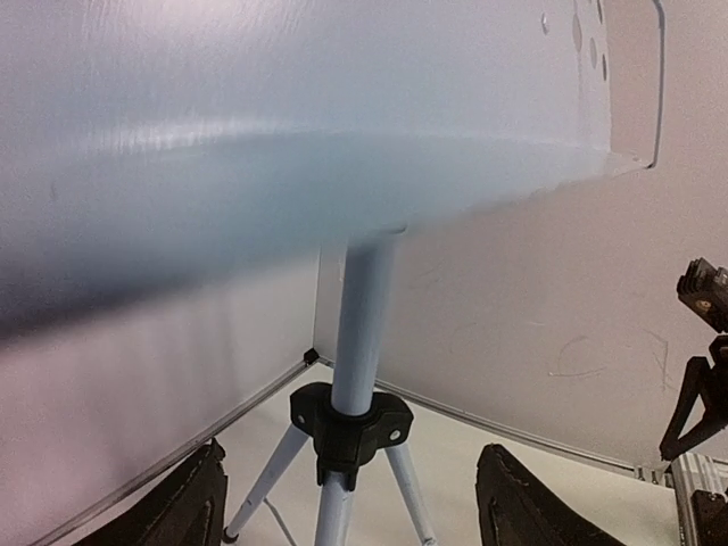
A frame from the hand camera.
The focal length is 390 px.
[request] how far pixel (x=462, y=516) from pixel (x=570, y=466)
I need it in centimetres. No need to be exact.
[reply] 22
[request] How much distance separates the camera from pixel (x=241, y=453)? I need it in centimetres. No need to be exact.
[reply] 49
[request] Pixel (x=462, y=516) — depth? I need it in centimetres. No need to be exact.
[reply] 42
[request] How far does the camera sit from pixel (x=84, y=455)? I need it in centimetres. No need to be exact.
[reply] 34
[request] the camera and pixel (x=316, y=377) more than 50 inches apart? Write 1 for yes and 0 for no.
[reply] 0
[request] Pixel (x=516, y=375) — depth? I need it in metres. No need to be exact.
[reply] 0.58
